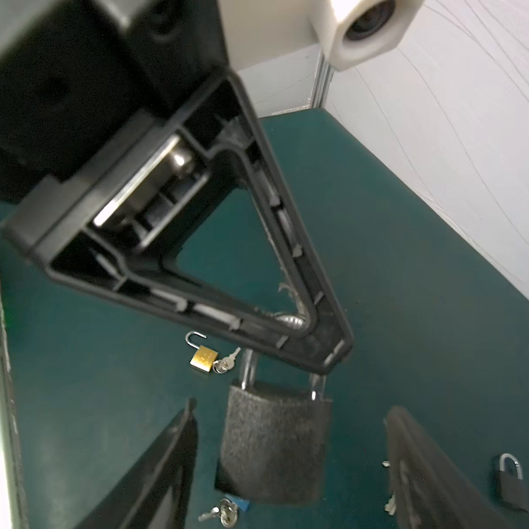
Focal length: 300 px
### Of the two upright gridlines in a rule-of-thirds overlay, which one, left or right, is more distant from the dark padlock at (513,489)?
left

### If the arms must not cross, with one working from the image's left and the other from its right, which object goes to the left arm, the dark padlock at (513,489) or the small silver key at (219,366)?
the small silver key

